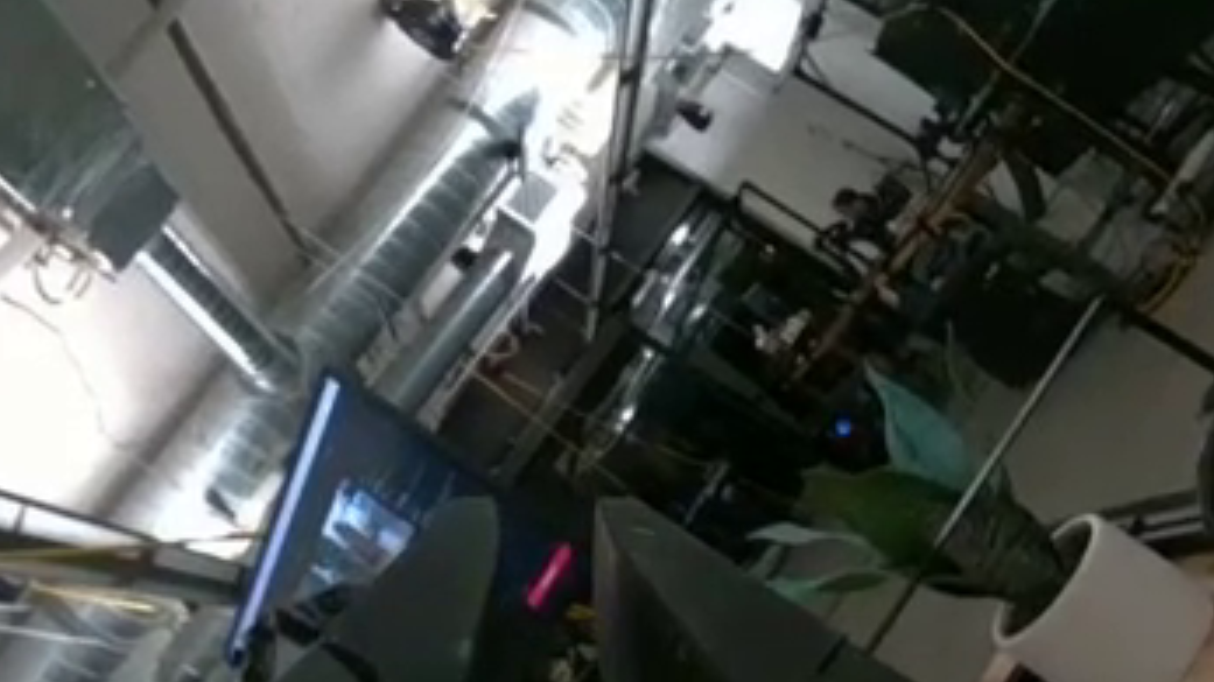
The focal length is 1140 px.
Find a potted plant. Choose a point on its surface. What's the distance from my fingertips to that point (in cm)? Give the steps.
Where the fingertips would meet: pixel (558, 540), depth ~ 10.9 cm
Potted plant: pixel (1107, 617), depth ~ 62.6 cm
Ahead = object depth - fingertip depth = 62.6 - 10.9 = 51.7 cm
Right of the fingertips ~ 35.6 cm
Down from the fingertips ~ 13.2 cm
Straight-line distance = sqrt(ahead**2 + right**2 + down**2) = sqrt(51.7**2 + 35.6**2 + 13.2**2) = 64.1 cm
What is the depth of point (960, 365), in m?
4.597
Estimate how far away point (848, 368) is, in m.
4.923
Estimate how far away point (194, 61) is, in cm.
349.4
